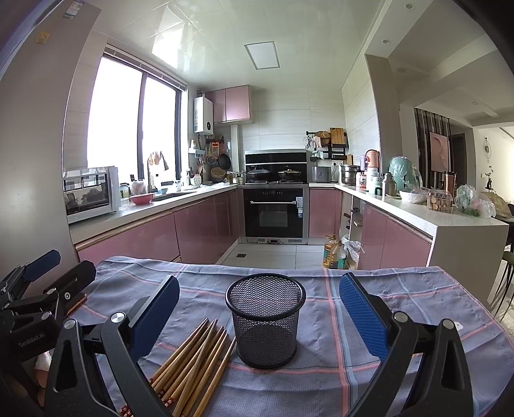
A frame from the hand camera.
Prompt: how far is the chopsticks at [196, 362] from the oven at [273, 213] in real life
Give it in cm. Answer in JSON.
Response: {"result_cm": 234.6}

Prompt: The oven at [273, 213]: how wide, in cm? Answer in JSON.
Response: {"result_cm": 85.8}

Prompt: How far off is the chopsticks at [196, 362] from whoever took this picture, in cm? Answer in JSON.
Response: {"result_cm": 19.3}

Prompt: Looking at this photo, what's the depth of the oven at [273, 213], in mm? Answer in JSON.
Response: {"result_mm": 2506}

